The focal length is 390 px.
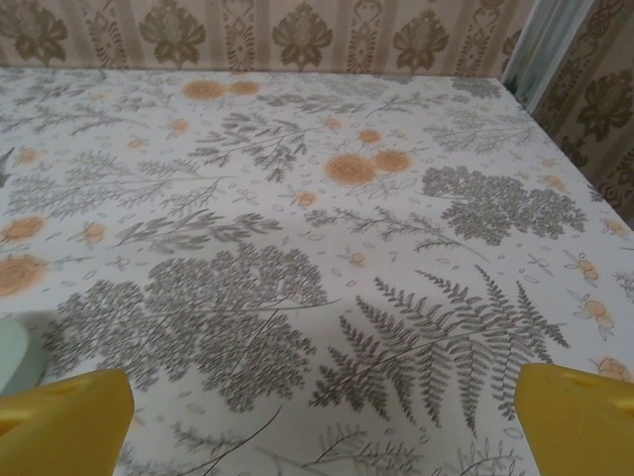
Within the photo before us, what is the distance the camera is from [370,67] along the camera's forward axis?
477mm

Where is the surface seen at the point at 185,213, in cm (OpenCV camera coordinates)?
(-9.5, -1.7, 27.2)

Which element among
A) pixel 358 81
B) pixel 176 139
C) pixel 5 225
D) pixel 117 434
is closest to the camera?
pixel 117 434

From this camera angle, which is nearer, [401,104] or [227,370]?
[227,370]

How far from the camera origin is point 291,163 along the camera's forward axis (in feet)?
1.05

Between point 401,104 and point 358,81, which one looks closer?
point 401,104

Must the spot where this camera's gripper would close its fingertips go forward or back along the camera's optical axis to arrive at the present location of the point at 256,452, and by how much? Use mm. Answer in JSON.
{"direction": "forward", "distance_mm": 83}

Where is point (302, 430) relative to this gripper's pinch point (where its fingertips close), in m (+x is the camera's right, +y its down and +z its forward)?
(-0.009, 0.057, 0.091)

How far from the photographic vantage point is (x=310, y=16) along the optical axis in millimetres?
425

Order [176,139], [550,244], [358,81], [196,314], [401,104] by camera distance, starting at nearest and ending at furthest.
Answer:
[196,314]
[550,244]
[176,139]
[401,104]
[358,81]

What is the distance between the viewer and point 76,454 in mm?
74

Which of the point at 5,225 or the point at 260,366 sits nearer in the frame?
the point at 260,366

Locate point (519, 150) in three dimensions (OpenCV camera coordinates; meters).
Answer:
(0.189, -0.083, 0.364)

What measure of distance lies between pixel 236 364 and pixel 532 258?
21.3 cm

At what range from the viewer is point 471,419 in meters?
0.19

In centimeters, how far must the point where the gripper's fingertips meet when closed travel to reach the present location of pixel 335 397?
11.3

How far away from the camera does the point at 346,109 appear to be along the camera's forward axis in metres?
0.39

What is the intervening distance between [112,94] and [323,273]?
284 mm

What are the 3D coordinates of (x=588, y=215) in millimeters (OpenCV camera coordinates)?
(217, -18, 308)

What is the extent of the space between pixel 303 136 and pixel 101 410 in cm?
29.7

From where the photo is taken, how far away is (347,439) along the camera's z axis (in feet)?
0.60

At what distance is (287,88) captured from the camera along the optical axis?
1.327 ft

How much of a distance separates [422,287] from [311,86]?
0.860 feet

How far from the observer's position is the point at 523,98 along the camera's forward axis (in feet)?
1.61

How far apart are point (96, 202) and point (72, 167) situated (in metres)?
0.05

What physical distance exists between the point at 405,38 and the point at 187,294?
395 mm

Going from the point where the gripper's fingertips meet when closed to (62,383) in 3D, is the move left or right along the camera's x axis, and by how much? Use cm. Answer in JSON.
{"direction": "left", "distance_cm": 5.7}
